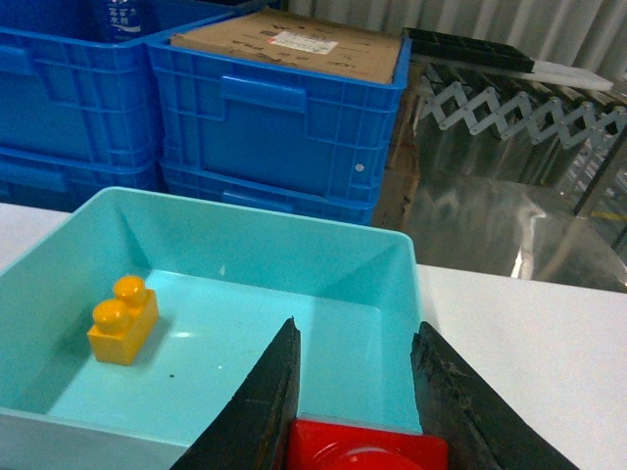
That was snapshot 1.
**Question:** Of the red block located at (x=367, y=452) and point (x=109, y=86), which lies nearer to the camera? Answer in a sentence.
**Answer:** Checking the red block located at (x=367, y=452) against point (x=109, y=86), the one with less depth is the red block located at (x=367, y=452).

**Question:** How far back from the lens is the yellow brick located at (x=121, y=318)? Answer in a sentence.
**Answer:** The depth at the yellow brick located at (x=121, y=318) is 318 mm.

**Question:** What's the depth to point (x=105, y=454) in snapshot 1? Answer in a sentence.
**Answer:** The estimated depth of point (x=105, y=454) in snapshot 1 from the camera is 215 mm.

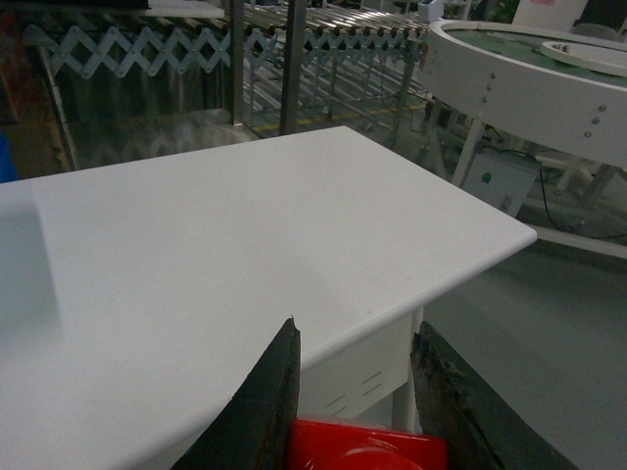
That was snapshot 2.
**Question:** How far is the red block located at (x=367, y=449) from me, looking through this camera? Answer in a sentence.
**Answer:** The z-distance from the camera to the red block located at (x=367, y=449) is 71 mm.

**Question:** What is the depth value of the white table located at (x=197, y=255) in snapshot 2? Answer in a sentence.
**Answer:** The white table located at (x=197, y=255) in snapshot 2 is at a depth of 493 mm.

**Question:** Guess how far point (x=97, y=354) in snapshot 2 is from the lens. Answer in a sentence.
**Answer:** From the lens, point (x=97, y=354) in snapshot 2 is about 361 mm away.

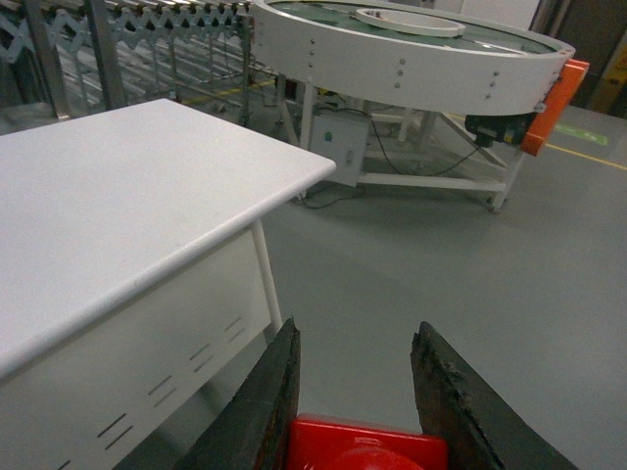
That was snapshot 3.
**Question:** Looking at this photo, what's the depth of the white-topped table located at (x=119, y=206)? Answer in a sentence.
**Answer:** Along the camera's viewing axis, the white-topped table located at (x=119, y=206) is 562 mm out.

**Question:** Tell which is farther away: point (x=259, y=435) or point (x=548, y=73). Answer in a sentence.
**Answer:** Of point (x=259, y=435) and point (x=548, y=73), the one farther from the camera is point (x=548, y=73).

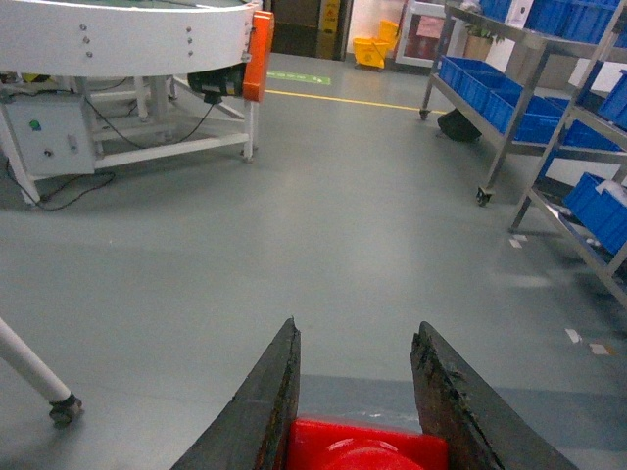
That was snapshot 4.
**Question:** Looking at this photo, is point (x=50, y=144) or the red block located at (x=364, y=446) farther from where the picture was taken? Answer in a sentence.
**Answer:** Of point (x=50, y=144) and the red block located at (x=364, y=446), the more distant from the viewpoint is point (x=50, y=144).

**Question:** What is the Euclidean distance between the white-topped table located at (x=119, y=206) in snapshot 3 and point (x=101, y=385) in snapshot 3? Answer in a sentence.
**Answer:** distance from the white-topped table located at (x=119, y=206) in snapshot 3 to point (x=101, y=385) in snapshot 3 is roughly 280 mm

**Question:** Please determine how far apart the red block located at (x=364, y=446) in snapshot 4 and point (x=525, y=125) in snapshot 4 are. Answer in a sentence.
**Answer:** The vector from the red block located at (x=364, y=446) in snapshot 4 to point (x=525, y=125) in snapshot 4 has a length of 2368 mm.

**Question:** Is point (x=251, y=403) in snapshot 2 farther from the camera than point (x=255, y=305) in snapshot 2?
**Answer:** No.

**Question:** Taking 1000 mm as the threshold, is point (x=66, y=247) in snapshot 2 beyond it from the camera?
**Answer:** No.

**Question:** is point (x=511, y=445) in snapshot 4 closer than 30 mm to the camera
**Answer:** No.

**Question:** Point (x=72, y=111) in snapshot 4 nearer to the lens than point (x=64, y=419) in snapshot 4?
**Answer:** No.

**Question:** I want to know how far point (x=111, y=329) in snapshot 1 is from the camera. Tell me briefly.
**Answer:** Point (x=111, y=329) in snapshot 1 sits 316 mm from the camera.

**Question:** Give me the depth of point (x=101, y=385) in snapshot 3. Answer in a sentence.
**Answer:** Seen from the camera, point (x=101, y=385) in snapshot 3 lies at a depth of 604 mm.

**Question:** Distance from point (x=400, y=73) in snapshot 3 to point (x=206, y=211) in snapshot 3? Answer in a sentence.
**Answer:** The 3D distance between point (x=206, y=211) in snapshot 3 and point (x=400, y=73) in snapshot 3 comes to 1237 mm.

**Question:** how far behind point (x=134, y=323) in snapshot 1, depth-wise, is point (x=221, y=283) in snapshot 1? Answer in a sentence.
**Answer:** Depth-wise, point (x=221, y=283) in snapshot 1 exceeds point (x=134, y=323) in snapshot 1 by 106 mm.

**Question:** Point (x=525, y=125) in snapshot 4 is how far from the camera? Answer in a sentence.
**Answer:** Seen from the camera, point (x=525, y=125) in snapshot 4 lies at a depth of 2068 mm.

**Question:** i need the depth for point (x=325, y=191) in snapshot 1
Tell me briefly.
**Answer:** Point (x=325, y=191) in snapshot 1 is at a depth of 535 mm.

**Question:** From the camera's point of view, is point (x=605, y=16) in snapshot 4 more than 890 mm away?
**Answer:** Yes.

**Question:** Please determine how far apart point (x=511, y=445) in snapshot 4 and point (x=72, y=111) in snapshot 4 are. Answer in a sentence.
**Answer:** From point (x=511, y=445) in snapshot 4 to point (x=72, y=111) in snapshot 4 it is 1937 mm.

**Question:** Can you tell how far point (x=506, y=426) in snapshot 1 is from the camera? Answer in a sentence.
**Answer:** The camera is separated from point (x=506, y=426) in snapshot 1 by 67 mm.

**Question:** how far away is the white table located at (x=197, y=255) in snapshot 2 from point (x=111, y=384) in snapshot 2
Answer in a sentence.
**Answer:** Point (x=111, y=384) in snapshot 2 and the white table located at (x=197, y=255) in snapshot 2 are 189 mm apart.

